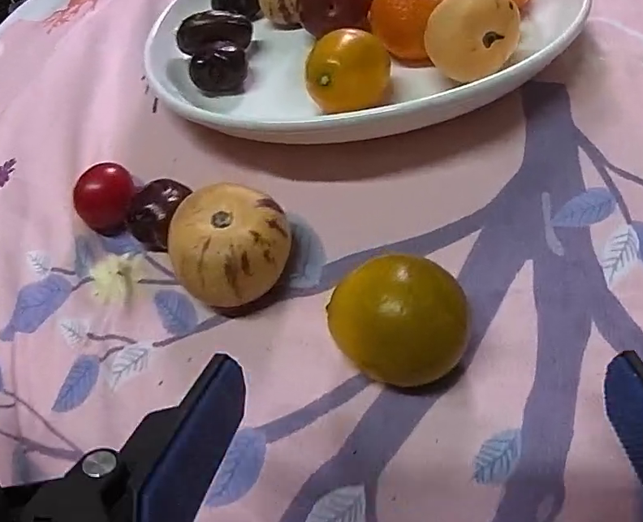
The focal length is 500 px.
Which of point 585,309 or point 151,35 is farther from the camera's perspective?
point 151,35

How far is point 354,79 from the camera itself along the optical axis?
0.195 m

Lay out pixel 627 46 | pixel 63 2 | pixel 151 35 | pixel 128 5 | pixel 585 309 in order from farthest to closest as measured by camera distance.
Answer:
pixel 63 2, pixel 128 5, pixel 151 35, pixel 627 46, pixel 585 309

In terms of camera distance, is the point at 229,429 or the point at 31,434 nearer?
the point at 229,429

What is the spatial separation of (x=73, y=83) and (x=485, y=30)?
12.01 inches

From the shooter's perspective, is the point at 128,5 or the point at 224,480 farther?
the point at 128,5

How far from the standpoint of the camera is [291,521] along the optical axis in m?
0.137

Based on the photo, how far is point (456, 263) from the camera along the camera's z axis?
0.565 feet

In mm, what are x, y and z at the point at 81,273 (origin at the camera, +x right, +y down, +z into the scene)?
(-114, 7, 216)

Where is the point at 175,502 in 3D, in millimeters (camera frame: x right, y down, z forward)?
(-29, 44, 83)

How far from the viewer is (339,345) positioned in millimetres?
145

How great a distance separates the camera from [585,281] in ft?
0.503

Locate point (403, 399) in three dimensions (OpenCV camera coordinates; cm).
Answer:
(2.4, 4.3, 15.0)

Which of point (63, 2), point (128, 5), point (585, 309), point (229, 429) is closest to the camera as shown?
point (229, 429)

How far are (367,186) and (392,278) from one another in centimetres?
7.6

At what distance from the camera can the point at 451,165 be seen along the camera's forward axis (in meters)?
0.198

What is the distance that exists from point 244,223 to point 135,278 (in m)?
0.070

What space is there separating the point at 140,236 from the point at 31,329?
0.238 ft

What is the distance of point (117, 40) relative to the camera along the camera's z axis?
1.176 feet

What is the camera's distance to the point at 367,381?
6.13 inches

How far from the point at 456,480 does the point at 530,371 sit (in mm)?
41

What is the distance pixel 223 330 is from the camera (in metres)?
0.181

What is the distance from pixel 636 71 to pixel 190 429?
0.811ft
